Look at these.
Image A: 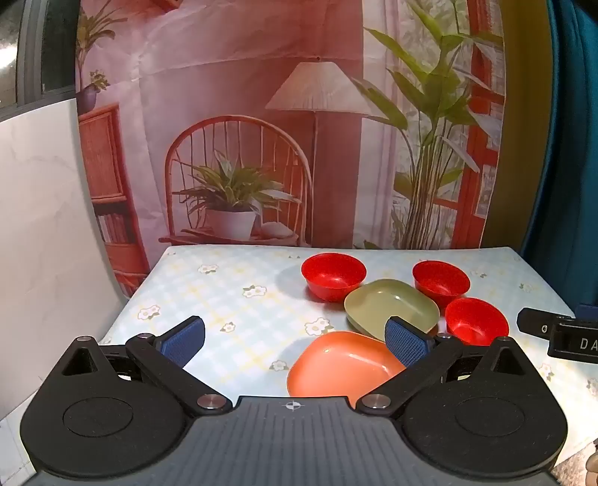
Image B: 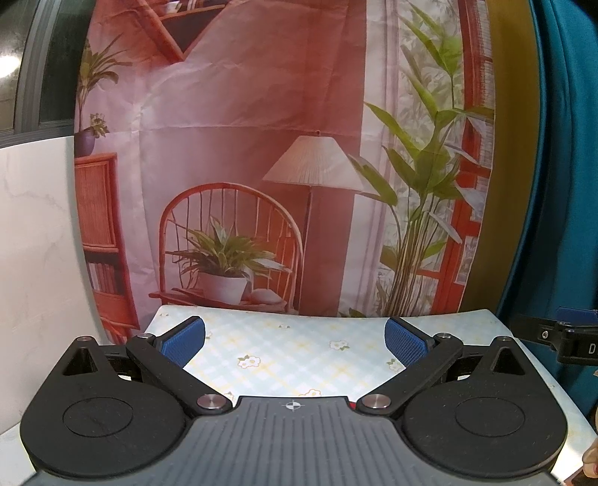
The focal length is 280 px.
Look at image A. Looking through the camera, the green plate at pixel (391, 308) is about 467 millimeters away.
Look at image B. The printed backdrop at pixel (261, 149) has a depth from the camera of 637 millimeters.
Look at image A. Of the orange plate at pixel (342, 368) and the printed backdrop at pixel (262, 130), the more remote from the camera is the printed backdrop.
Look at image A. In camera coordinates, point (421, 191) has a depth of 653 millimeters.
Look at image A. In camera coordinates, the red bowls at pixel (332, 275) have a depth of 547 millimeters.
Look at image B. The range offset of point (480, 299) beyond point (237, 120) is 183 millimeters.
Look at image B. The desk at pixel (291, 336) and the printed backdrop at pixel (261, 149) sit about 443 millimeters from each other.
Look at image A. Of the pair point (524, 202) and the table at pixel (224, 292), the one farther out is point (524, 202).
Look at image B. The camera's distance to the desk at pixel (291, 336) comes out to 623 millimeters.
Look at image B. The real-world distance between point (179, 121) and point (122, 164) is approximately 213 millimeters.
